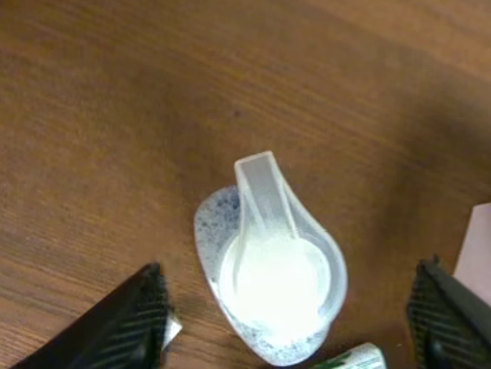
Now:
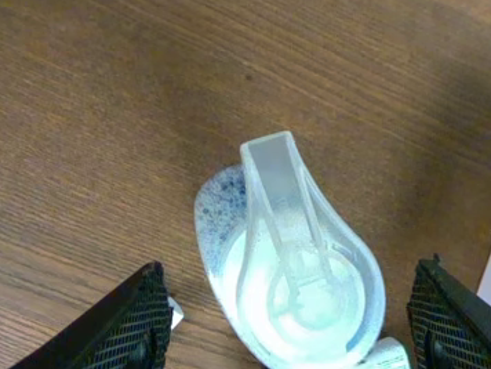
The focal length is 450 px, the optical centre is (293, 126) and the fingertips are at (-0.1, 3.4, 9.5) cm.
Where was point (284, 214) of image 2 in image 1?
[271, 222]
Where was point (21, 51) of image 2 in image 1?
[36, 94]
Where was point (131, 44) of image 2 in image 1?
[133, 87]
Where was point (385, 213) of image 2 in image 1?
[360, 231]
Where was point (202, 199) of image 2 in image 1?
[200, 214]
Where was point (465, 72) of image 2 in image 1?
[428, 105]
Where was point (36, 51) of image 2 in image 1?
[49, 94]
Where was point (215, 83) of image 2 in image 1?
[208, 119]
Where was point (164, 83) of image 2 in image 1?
[162, 120]
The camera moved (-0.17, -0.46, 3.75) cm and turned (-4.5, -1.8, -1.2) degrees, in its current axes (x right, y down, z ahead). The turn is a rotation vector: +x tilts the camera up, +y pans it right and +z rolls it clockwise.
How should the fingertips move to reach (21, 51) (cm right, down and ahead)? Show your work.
Match in image 1: (36, 94)
Lens distortion: small
With the camera's turn undone = (36, 94) rotated by (4.5, 1.8, 1.2) degrees = (53, 54)
Disparity in x = 53 - 21 = 32 px
Pixels from centre = 53 - 293 = -240 px
Depth = (focal length × move right - pixels from centre × move ahead) / disparity = (450 × (-0.17) - (-240) × 3.75) / 32 = (-76.5 - (-900)) / 32 = 823.5 / 32 = 25.7 cm
Right of the camera ≈ -15.7 cm
Down from the camera ≈ -4.3 cm
From the fingertips = (right, down, depth) - fingertips = (-15.7, -4.3, 25.7) - (-0.1, 3.4, 9.5) = (-15.6, -7.7, 16.2) cm
Is that point where the fingertips would close? no
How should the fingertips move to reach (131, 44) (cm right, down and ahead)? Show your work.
Match in image 1: (133, 87)
Lens distortion: small
With the camera's turn undone = (133, 87) rotated by (4.5, 1.8, 1.2) degrees = (148, 48)
Disparity in x = 148 - 131 = 17 px
Pixels from centre = 148 - 293 = -145 px
Depth = (focal length × move right - pixels from centre × move ahead) / disparity = (450 × (-0.17) - (-145) × 3.75) / 17 = (-76.5 - (-543.75)) / 17 = 467.25 / 17 = 27.5 cm
Right of the camera = (x - centre x) × depth / focal length = (131 - 293) × 27.5 / 450 = -9.9 cm
Down from the camera = (y - centre y) × depth / focal length = (44 - 126) × 27.5 / 450 = -5.0 cm
From the fingertips = (right, down, depth) - fingertips = (-9.9, -5.0, 27.5) - (-0.1, 3.4, 9.5) = (-9.8, -8.4, 18.0) cm
Is that point where the fingertips would close? no
